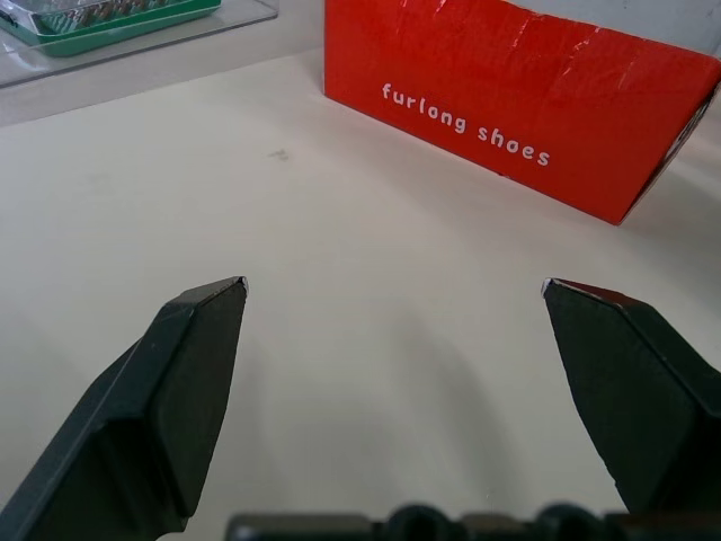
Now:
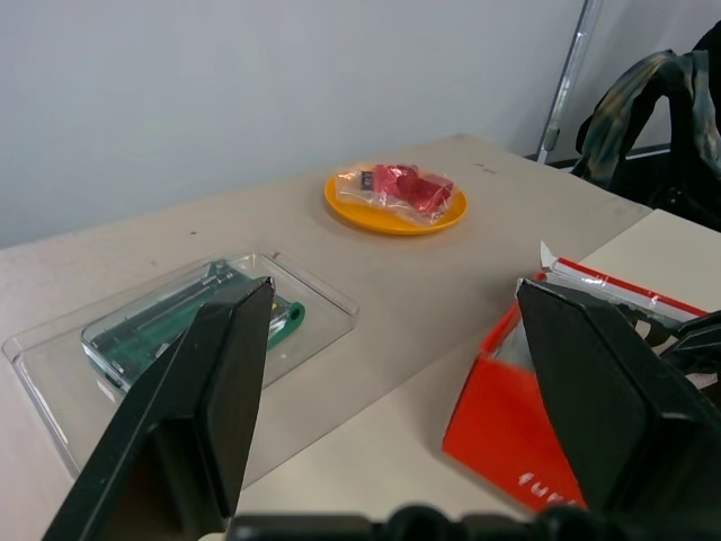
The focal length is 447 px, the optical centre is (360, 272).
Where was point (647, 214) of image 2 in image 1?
out of view
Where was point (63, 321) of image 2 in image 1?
out of view
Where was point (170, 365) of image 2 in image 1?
on the gripper
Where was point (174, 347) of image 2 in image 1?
on the gripper
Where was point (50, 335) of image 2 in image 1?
out of view
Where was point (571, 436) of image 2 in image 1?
on the gripper
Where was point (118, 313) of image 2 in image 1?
out of view
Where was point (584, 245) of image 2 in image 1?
out of view
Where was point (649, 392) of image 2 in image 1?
on the gripper
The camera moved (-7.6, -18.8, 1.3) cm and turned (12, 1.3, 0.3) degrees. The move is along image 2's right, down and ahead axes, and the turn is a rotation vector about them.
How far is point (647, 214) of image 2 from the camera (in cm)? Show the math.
Match in image 1: out of view, so can't triangulate
Depth by eye ≈ 66.3 cm
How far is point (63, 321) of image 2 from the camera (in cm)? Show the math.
Match in image 1: out of view, so can't triangulate
Depth by eye ≈ 38.0 cm
